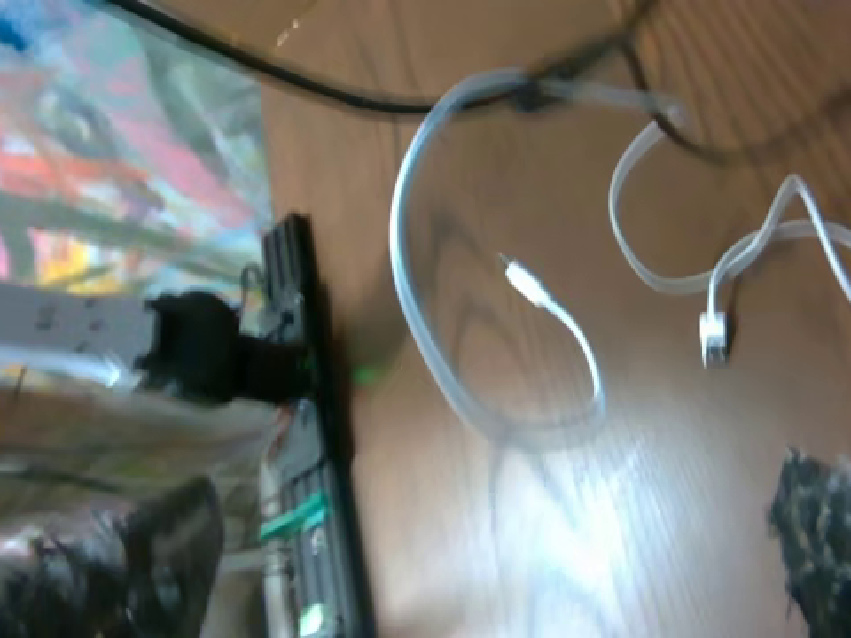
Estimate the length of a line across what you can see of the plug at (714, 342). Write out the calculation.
Physical size: about 3.3 cm
Edges: (711, 313), (717, 366)
Size in the image = sqrt((717 - 711)^2 + (366 - 313)^2) = 53 px
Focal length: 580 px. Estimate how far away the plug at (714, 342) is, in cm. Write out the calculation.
Depth = focal length * physical size / size in the image = 580 * 3.3 / 53 = 36.1 cm
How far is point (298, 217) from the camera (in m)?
0.671
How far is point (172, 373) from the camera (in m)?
0.455
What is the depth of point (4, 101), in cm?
86.9
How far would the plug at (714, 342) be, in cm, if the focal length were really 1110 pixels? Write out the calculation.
Depth = focal length * physical size / size in the image = 1110 * 3.3 / 53 = 69.1 cm
